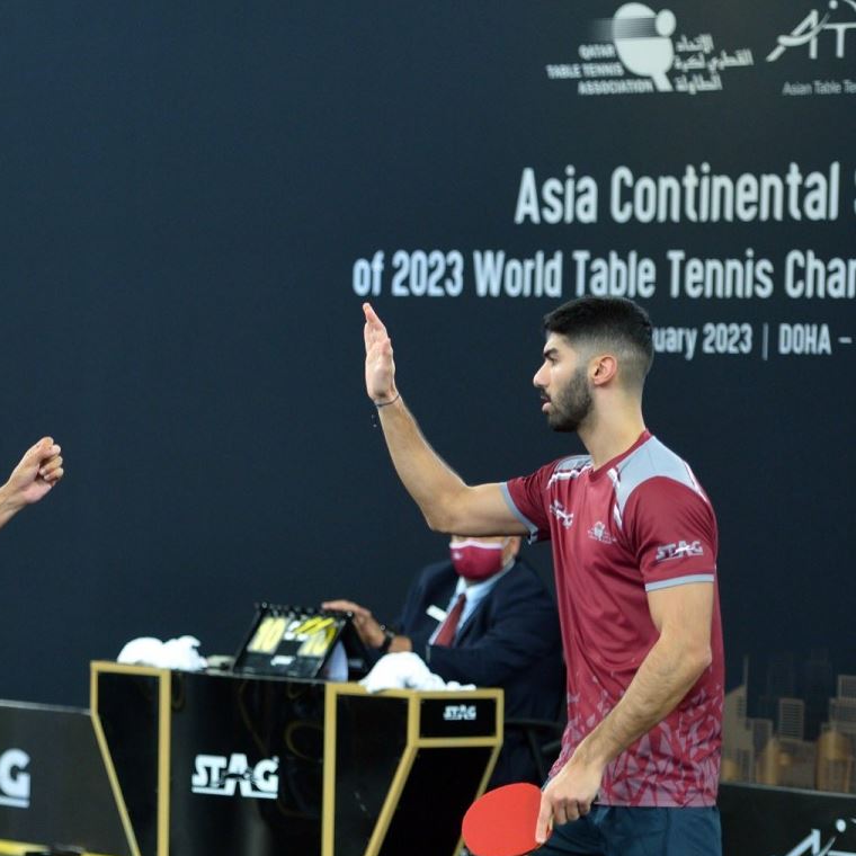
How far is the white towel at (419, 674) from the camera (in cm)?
1025.9
